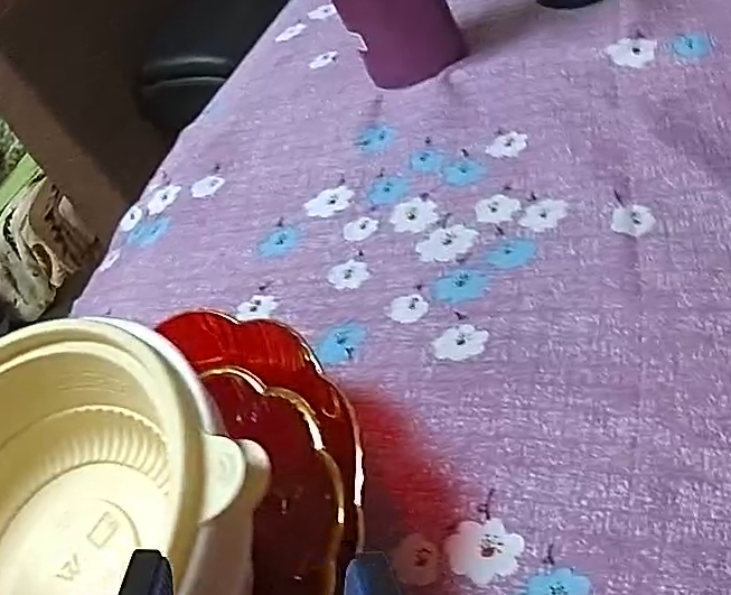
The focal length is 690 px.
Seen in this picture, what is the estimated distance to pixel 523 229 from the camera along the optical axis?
289 millimetres

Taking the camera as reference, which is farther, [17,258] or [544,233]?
[17,258]

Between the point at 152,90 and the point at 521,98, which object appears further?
the point at 152,90

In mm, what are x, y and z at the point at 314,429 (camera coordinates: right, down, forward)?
(-16, 41, 212)

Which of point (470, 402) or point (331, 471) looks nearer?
point (331, 471)

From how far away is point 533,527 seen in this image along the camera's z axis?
20.4cm

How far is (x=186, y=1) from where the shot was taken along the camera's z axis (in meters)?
1.49

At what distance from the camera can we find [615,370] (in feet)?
0.75

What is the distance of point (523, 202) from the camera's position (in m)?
0.30

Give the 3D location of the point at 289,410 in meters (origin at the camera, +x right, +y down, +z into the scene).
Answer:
(-0.025, 0.037, 0.223)

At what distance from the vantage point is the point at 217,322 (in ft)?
0.85

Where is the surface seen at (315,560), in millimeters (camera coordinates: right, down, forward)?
(-13, 74, 185)

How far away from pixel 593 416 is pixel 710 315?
0.06 m

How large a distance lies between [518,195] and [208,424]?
187 mm

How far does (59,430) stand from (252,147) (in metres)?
0.25

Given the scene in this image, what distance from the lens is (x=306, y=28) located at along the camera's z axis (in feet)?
1.69

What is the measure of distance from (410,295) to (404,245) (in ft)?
0.10

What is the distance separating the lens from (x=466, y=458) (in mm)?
230

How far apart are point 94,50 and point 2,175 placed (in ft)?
2.36

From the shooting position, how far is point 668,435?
0.20 metres

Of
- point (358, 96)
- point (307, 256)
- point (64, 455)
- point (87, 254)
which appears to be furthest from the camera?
point (87, 254)

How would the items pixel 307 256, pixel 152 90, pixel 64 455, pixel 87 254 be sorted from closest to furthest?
1. pixel 64 455
2. pixel 307 256
3. pixel 152 90
4. pixel 87 254

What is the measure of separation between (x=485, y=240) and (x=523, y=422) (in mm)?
93
